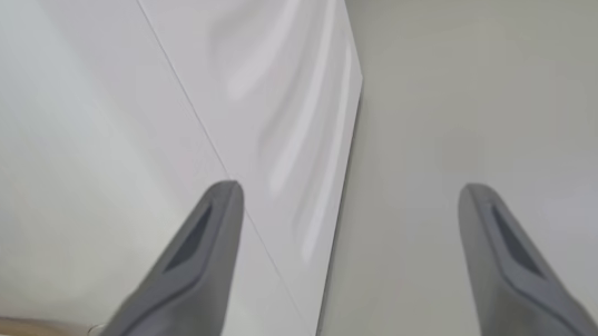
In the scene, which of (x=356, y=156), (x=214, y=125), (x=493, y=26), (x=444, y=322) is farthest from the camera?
(x=493, y=26)

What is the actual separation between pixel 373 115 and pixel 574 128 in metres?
0.25

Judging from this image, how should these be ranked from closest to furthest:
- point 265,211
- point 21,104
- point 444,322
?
point 21,104 < point 265,211 < point 444,322

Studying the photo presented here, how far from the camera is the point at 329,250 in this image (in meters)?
0.57

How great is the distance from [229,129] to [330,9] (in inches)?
12.15

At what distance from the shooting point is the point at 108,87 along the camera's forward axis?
0.26 m

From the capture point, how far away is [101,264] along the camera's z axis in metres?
0.36

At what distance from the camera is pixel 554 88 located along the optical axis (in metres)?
0.68

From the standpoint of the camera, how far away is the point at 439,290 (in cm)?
52.6

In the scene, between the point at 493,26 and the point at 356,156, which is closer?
the point at 356,156

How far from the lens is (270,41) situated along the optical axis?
1.464 feet

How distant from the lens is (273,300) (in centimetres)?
43.1

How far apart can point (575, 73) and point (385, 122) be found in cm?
25.2

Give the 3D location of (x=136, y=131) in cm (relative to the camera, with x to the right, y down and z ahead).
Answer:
(-7.9, -1.8, 27.6)

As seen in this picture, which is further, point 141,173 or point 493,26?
point 493,26

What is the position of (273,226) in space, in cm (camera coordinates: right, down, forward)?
(-1.9, 4.5, 43.6)

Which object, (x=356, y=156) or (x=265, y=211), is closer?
(x=265, y=211)

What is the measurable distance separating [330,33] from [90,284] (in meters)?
0.37

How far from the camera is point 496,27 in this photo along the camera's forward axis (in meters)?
0.81

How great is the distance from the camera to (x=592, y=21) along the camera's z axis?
749mm

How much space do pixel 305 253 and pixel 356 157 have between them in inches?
8.60

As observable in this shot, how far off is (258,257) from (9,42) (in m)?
0.23

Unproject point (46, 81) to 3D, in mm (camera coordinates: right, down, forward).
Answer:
(-110, -38, 248)
